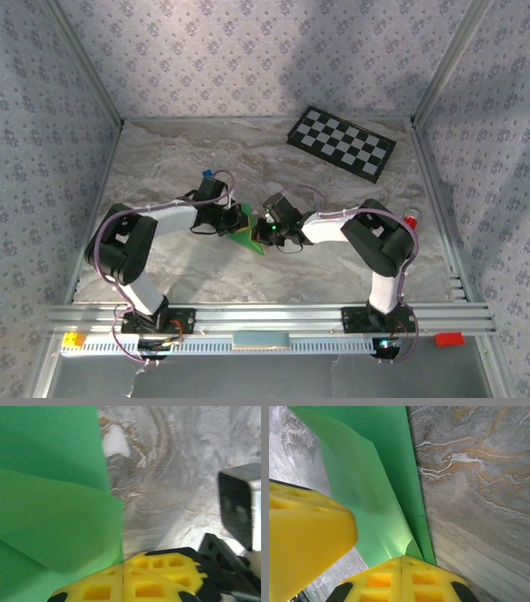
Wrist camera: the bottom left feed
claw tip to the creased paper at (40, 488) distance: 5.8 cm
